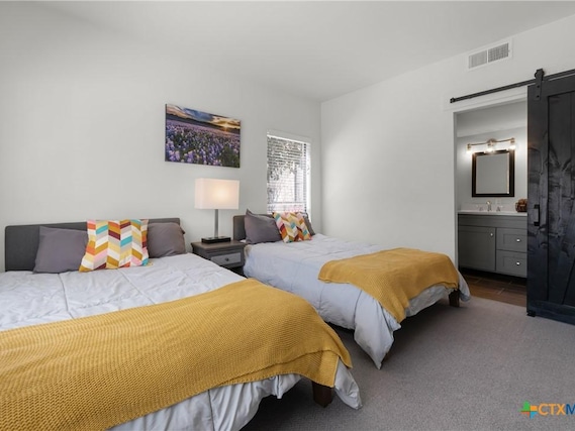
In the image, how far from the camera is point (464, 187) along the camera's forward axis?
5.30 m

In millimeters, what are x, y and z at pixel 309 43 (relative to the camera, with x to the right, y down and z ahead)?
(231, -1802, 3137)

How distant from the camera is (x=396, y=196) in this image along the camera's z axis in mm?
4059

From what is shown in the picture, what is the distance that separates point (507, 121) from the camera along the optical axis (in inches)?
181

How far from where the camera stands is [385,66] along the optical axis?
3.70 metres

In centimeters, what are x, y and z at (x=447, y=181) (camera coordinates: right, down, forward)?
(190, -41, 358)

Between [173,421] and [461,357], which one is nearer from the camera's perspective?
[173,421]

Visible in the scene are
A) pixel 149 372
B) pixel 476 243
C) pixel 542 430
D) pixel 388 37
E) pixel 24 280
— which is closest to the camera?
pixel 149 372

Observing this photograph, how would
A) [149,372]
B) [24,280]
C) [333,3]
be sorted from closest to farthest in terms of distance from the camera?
1. [149,372]
2. [24,280]
3. [333,3]

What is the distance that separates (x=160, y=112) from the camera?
3.16 meters

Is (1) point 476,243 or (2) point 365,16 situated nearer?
(2) point 365,16

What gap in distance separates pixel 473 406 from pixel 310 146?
12.7ft

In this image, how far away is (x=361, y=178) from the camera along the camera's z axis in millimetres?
4444

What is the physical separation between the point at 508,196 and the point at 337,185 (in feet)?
9.06

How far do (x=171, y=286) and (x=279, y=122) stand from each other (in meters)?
3.12

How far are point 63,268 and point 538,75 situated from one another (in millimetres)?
4426

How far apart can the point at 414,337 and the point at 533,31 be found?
3.15 meters

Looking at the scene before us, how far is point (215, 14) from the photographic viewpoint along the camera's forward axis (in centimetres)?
262

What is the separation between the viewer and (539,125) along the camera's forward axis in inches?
111

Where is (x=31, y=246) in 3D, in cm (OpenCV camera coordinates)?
(-206, 25, 237)

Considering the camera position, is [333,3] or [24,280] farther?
[333,3]

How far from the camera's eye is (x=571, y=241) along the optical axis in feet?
8.79

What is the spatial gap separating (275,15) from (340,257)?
224cm
